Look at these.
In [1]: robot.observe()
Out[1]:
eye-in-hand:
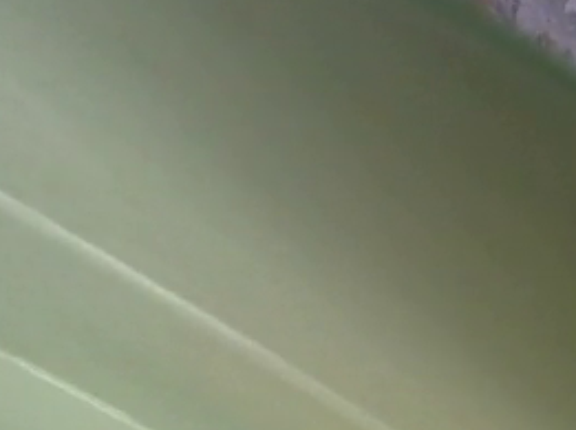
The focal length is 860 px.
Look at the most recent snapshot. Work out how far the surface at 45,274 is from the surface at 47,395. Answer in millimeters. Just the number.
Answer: 27
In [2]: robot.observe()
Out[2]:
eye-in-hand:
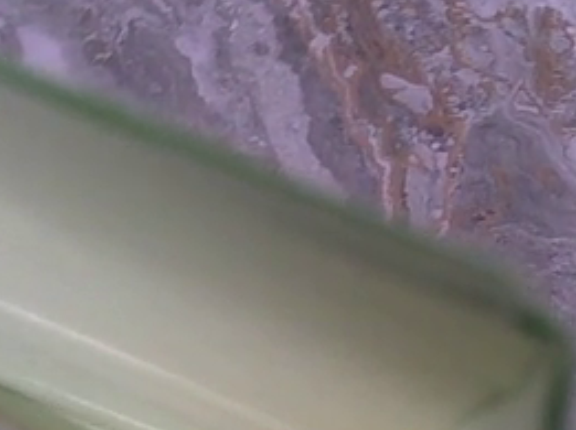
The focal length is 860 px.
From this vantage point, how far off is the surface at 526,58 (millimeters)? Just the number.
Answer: 238
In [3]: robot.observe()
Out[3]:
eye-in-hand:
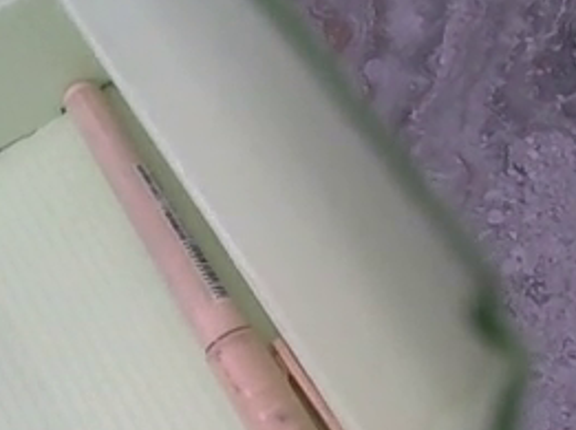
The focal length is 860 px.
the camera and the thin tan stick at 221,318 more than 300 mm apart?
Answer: No.
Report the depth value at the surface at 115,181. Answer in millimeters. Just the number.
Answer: 217
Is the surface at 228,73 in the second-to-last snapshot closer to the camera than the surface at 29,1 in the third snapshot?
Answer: No.
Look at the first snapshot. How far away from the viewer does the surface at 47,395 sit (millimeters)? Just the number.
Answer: 195
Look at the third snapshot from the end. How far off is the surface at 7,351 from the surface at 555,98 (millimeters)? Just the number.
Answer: 145
